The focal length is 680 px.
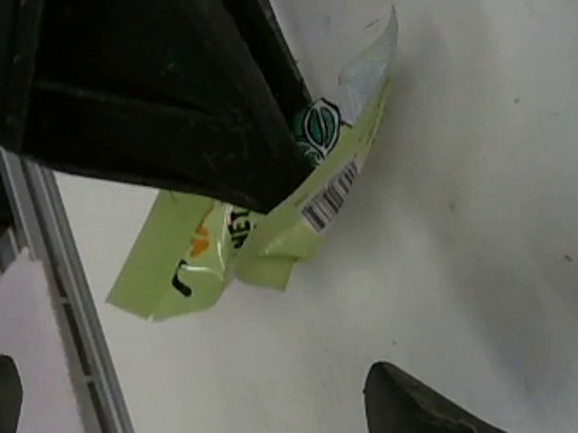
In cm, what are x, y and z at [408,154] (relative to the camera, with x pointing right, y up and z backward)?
(3.7, 1.9, -22.3)

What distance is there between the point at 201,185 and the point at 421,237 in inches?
3.00

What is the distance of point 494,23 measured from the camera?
206 mm

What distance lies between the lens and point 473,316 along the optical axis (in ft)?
0.676

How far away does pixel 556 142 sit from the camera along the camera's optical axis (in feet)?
0.631

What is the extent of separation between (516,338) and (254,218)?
8.3 centimetres

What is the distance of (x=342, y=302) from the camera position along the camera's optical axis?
0.239 m

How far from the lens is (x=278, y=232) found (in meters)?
0.177

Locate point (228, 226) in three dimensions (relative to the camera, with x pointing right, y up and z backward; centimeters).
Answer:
(-1.8, -0.3, -19.7)

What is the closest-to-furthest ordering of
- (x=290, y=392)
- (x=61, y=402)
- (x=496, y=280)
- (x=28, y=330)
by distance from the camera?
(x=496, y=280)
(x=290, y=392)
(x=61, y=402)
(x=28, y=330)

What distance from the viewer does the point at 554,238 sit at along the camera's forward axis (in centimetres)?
19.2

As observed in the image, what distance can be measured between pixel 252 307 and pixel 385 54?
113 mm

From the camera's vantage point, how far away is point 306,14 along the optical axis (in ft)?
0.831

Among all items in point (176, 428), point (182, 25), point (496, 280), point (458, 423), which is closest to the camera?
point (458, 423)

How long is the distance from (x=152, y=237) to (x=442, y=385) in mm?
104

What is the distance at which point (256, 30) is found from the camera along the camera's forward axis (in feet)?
0.606

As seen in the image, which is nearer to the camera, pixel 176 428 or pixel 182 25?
pixel 182 25

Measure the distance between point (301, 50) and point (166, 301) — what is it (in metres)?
0.106

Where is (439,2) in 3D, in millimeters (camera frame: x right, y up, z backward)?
(45, 64, -218)

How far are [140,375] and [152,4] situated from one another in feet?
0.694

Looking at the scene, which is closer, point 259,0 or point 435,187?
point 259,0

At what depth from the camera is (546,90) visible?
19.5 cm

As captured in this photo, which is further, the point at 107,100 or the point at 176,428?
the point at 176,428
